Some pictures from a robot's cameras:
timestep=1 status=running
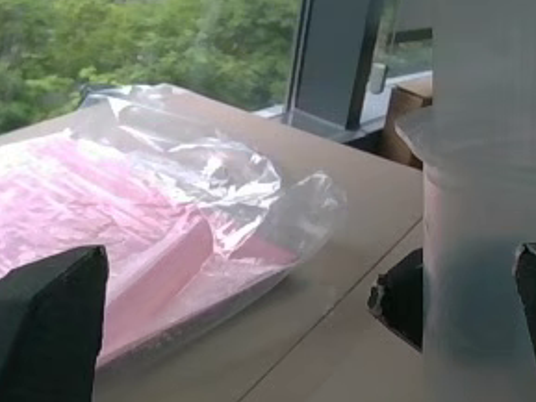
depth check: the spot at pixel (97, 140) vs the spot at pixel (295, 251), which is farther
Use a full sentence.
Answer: Looking at the spot at pixel (97, 140) and the spot at pixel (295, 251), the one further back is the spot at pixel (97, 140).
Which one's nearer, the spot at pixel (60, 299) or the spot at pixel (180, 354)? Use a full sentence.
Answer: Between the spot at pixel (60, 299) and the spot at pixel (180, 354), the one closer to the camera is the spot at pixel (60, 299).
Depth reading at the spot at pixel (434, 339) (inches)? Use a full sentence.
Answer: The distance from the camera to the spot at pixel (434, 339) comes out to 5.0 inches.
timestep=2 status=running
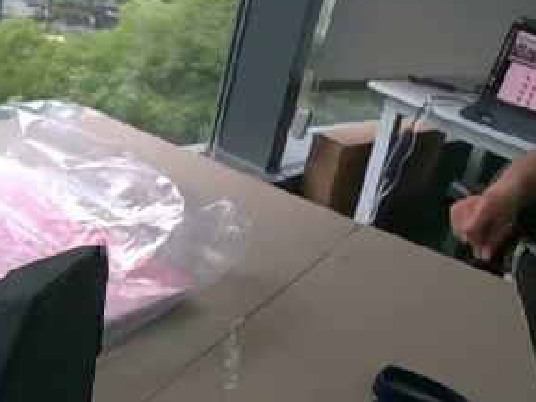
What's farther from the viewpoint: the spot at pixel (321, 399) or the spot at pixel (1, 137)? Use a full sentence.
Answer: Of the pair the spot at pixel (321, 399) and the spot at pixel (1, 137), the one farther out is the spot at pixel (1, 137).
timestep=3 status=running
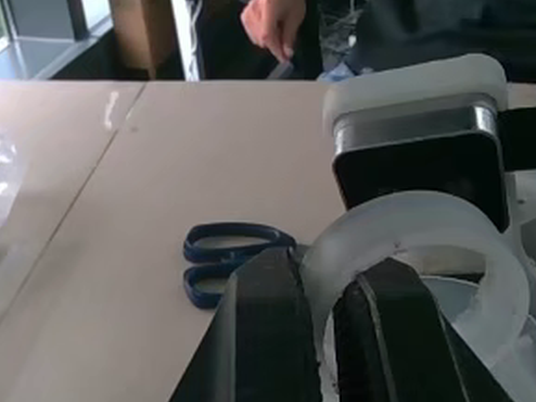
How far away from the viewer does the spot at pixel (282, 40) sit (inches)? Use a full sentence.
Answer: Along the camera's viewing axis, the spot at pixel (282, 40) is 36.6 inches out.
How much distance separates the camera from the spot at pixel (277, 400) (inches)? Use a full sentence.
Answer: The scene depth at the spot at pixel (277, 400) is 2.6 inches.
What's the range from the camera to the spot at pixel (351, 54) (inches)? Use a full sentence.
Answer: The spot at pixel (351, 54) is at a depth of 43.0 inches.
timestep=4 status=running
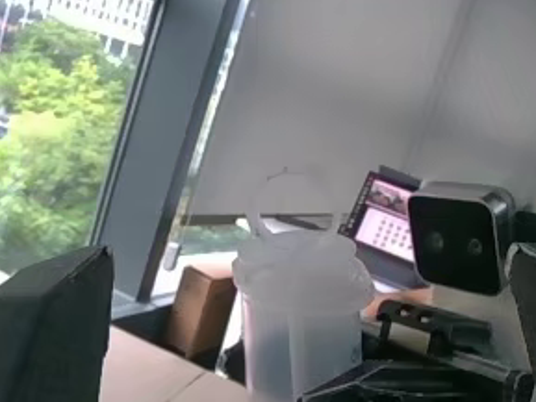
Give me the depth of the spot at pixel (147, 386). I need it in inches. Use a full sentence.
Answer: Seen from the camera, the spot at pixel (147, 386) lies at a depth of 28.2 inches.
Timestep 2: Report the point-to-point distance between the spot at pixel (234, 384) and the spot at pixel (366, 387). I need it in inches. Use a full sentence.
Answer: distance from the spot at pixel (234, 384) to the spot at pixel (366, 387) is roughly 3.6 inches
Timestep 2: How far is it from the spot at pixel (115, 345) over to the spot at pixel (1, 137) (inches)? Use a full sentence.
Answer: The distance from the spot at pixel (115, 345) to the spot at pixel (1, 137) is 9.4 inches.
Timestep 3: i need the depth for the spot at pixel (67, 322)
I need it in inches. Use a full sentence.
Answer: The image puts the spot at pixel (67, 322) at a depth of 18.3 inches.
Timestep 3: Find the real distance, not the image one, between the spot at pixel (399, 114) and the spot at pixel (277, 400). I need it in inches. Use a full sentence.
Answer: The distance of the spot at pixel (399, 114) from the spot at pixel (277, 400) is about 5.3 inches.
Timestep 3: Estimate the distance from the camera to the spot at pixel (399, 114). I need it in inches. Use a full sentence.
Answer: The distance from the camera to the spot at pixel (399, 114) comes out to 7.5 inches.
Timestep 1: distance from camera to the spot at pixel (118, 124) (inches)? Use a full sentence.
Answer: The camera sees the spot at pixel (118, 124) at a depth of 24.9 inches.
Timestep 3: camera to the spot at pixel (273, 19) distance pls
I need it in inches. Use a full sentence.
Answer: From where the picture was taken, the spot at pixel (273, 19) is about 36.3 inches away.
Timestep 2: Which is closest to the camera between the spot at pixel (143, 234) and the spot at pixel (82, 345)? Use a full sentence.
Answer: Comparing the spot at pixel (143, 234) and the spot at pixel (82, 345), the smaller distance from the camera belongs to the spot at pixel (82, 345).
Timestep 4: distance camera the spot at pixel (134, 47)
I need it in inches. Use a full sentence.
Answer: The spot at pixel (134, 47) is at a depth of 52.6 inches.
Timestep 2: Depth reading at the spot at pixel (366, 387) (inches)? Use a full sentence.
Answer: Looking through the camera, the spot at pixel (366, 387) is about 19.7 inches away.
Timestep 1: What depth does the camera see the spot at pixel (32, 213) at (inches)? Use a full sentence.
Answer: The spot at pixel (32, 213) appears at a camera distance of 21.2 inches.
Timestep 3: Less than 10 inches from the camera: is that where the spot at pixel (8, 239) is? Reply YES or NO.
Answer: NO
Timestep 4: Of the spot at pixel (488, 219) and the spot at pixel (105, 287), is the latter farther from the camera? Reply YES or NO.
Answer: NO
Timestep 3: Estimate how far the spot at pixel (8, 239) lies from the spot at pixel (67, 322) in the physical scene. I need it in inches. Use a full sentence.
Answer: The distance of the spot at pixel (67, 322) from the spot at pixel (8, 239) is about 4.3 inches.
